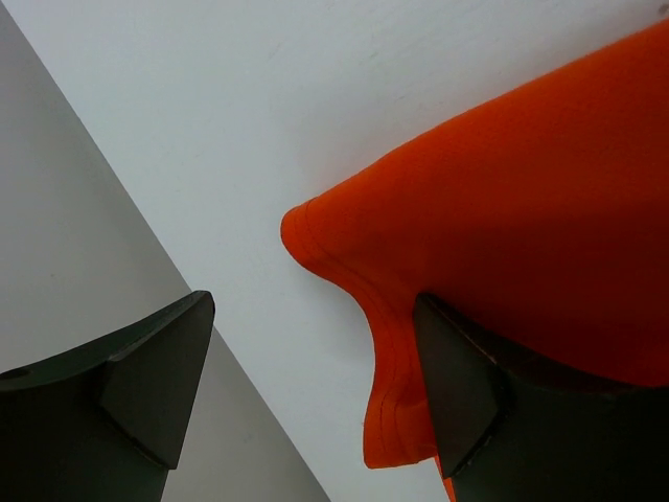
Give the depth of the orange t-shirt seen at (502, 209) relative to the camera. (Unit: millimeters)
99 millimeters

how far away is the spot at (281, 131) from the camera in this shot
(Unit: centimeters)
15 centimeters

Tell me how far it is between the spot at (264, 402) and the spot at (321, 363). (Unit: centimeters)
14 centimeters

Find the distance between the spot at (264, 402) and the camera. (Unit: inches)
13 inches

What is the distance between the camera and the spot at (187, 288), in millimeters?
341 millimeters

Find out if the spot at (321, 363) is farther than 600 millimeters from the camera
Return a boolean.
False

